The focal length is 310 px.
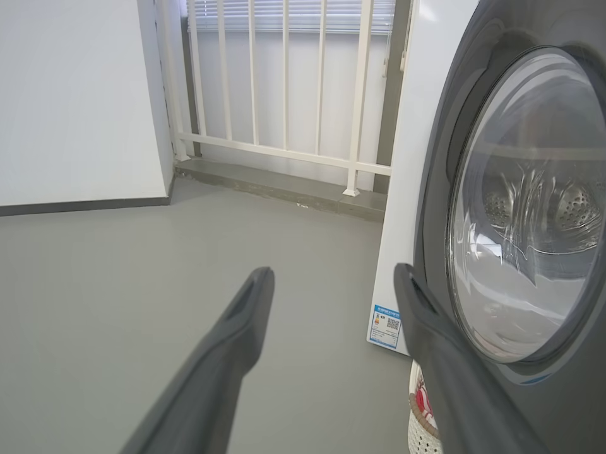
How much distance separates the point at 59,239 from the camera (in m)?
1.196

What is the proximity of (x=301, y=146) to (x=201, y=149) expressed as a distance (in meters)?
0.718

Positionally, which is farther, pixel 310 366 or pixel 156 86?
pixel 156 86

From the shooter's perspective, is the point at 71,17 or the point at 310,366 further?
the point at 71,17

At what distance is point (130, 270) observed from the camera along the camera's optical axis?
3.346 feet

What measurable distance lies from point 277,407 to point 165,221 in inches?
38.44

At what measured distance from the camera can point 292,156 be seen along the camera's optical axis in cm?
147.1

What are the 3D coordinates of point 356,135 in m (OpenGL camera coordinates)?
(0.215, 0.372, -1.249)

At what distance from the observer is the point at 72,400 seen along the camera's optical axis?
0.626 metres

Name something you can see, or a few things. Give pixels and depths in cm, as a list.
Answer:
- blue label [387, 326]: 66.3 cm
- railing [285, 82]: 133.8 cm
- white wall [47, 101]: 124.5 cm

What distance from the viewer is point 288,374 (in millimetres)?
668

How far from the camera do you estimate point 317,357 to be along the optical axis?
70.1 cm

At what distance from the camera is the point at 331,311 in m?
0.837

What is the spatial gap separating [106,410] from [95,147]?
110.2 centimetres

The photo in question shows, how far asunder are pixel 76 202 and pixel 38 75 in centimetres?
49.8

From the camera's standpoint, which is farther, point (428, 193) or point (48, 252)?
point (48, 252)

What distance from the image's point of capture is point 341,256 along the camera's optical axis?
3.580 feet

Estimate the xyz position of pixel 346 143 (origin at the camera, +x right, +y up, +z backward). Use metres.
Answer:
(0.188, 0.361, -1.337)
